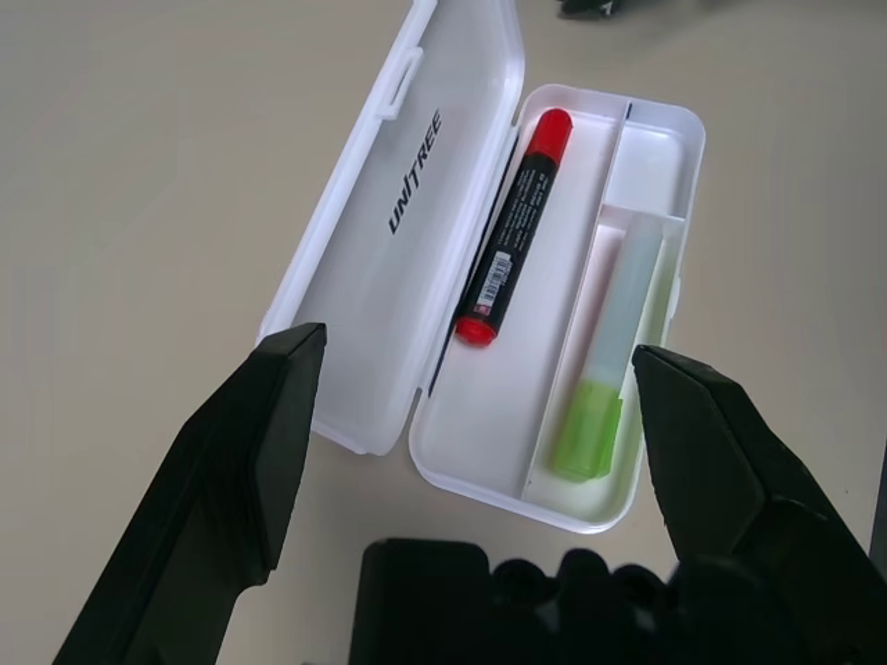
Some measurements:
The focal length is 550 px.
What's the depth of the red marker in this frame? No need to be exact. 9 inches
